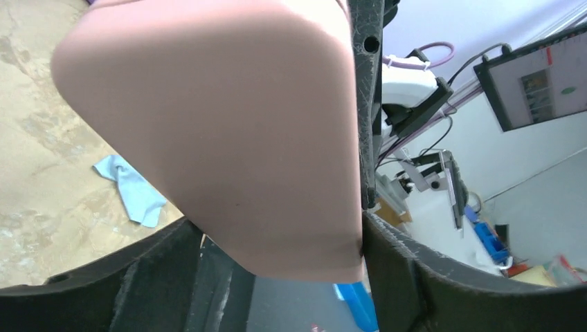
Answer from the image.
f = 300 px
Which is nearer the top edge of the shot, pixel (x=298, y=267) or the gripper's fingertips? The gripper's fingertips are nearer the top of the shot than pixel (x=298, y=267).
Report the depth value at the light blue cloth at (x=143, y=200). It's 44.4 centimeters away.
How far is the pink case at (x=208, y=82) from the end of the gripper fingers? I'd put it at 9.5 centimeters.
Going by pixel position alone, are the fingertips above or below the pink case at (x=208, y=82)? In the image, the fingertips are below the pink case at (x=208, y=82).
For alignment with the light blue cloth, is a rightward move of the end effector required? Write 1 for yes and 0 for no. 0
